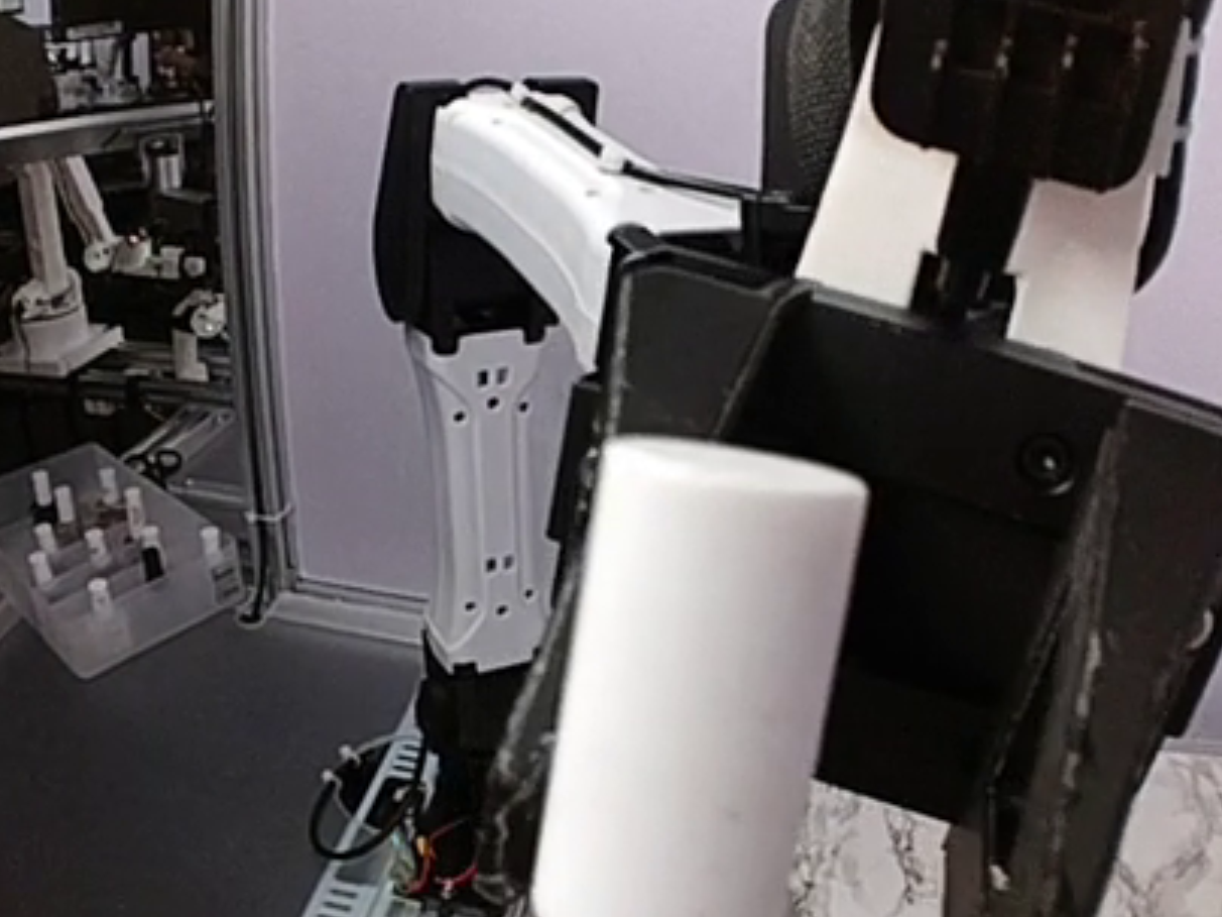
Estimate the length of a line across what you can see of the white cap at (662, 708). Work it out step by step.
Actual span ≈ 1.5 cm
Endpoints: (563, 691), (819, 736)
Span in pixels = sqrt((819 - 563)^2 + (736 - 691)^2) = 260 px
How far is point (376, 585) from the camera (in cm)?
87.5
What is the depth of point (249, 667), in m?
0.78
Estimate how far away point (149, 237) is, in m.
1.18
